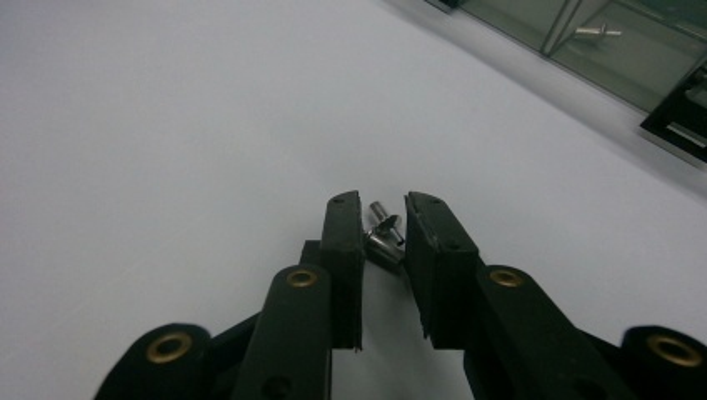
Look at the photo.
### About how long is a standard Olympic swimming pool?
An Olympic swimming pool is 50 metres long.

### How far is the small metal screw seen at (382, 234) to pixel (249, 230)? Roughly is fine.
Roughly 5 cm.

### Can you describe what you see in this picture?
My two black gripper fingers are around small shiny metal parts over a pale surface, with a clear-sided container holding another metal piece at the top right.

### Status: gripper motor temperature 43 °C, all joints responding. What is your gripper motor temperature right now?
43 °C

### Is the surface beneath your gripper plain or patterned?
Plain, with no pattern

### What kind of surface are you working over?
I am working over a smooth, pale white or light grey surface.

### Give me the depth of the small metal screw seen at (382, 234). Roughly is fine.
10 cm.

